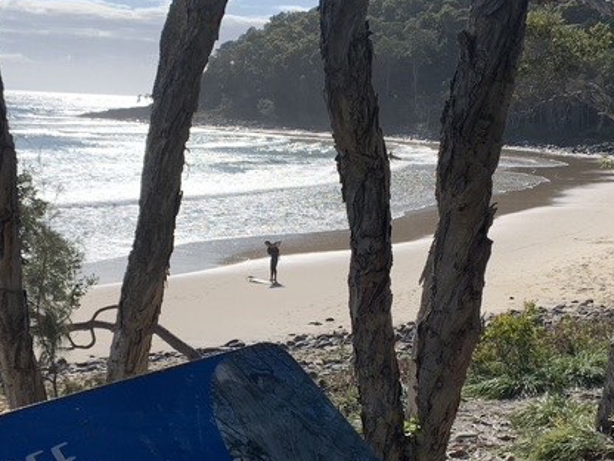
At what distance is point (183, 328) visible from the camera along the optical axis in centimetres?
1734

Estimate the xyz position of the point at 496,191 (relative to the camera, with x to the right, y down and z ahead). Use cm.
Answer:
(596, -120, 3648)

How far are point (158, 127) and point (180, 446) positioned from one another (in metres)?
3.67

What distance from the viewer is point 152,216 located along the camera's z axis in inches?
210

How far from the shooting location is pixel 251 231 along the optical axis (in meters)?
29.2

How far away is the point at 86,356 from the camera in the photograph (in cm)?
1568

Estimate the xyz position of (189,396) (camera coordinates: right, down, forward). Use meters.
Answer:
(-0.19, 0.27, 1.86)

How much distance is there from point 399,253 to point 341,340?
29.1ft

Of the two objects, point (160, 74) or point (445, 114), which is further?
point (160, 74)

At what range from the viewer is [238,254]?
82.2 feet

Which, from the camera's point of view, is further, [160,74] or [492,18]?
[160,74]

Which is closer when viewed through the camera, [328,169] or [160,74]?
[160,74]

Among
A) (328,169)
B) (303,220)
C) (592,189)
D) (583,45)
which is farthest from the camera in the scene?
(328,169)

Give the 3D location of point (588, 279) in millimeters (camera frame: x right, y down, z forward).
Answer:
(5075, 913, 20890)

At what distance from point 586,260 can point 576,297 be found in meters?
4.37

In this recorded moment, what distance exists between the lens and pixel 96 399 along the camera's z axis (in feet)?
5.72

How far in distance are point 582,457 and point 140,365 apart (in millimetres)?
3665

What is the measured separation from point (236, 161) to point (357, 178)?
5098 cm

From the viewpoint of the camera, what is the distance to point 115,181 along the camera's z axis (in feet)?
145

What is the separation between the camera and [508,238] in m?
26.7

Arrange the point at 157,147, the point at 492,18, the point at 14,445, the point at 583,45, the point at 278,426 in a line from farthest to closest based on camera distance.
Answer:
the point at 583,45
the point at 157,147
the point at 492,18
the point at 278,426
the point at 14,445

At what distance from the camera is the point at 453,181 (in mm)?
4400

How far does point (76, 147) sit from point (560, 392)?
57.0m
